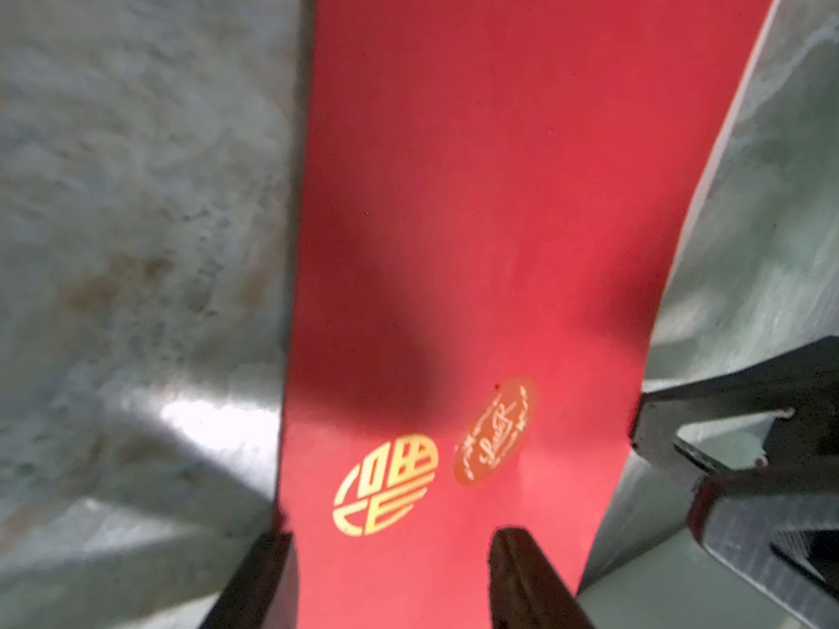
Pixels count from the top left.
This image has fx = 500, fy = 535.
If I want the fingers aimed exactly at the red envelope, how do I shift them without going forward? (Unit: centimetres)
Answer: 2.5 cm to the right / 8.7 cm up.
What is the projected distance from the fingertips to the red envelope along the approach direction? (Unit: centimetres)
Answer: 3.1 cm.
